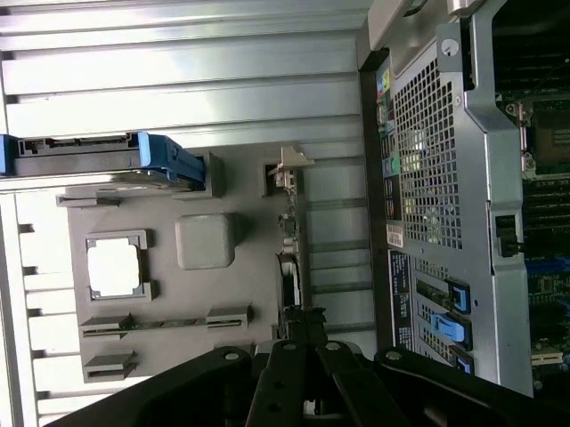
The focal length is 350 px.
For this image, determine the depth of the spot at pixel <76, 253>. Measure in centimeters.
31.9 cm
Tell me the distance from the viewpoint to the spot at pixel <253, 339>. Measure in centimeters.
32.7 cm
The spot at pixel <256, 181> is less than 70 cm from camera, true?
Yes
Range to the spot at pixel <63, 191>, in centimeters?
27.3 cm
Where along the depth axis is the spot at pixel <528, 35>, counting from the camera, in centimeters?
31.0 cm
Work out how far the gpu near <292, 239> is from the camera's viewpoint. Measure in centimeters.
25.3 cm
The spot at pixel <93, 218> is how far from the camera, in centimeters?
32.0 cm
